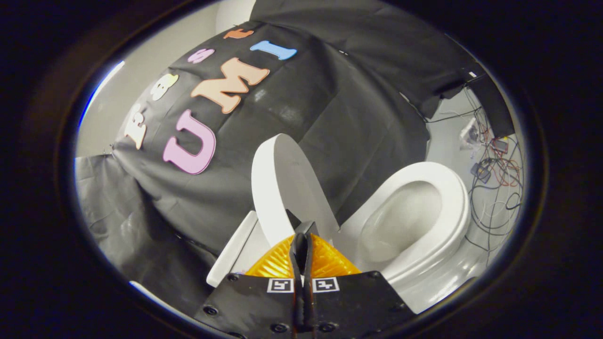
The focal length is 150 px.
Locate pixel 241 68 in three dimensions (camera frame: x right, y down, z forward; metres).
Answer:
(-0.323, -0.626, 0.552)

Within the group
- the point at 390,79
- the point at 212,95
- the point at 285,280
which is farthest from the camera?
the point at 390,79

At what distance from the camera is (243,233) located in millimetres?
321

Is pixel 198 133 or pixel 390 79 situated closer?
pixel 198 133

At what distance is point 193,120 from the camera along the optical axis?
553 mm

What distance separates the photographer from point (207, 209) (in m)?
0.631

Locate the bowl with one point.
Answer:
[400, 221]

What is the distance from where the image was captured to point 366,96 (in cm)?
69.7

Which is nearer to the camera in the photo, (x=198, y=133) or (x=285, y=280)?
(x=285, y=280)

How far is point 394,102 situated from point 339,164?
0.582 meters

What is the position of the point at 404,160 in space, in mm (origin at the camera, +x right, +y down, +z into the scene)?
(561, -97, 736)

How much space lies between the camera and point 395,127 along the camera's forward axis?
722 mm

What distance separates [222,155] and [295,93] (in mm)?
471

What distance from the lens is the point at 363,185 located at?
725 millimetres

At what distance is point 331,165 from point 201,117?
0.680 m

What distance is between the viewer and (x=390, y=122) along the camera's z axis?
0.719m

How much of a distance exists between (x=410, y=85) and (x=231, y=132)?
3.671 ft

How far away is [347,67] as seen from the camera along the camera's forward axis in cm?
67.0
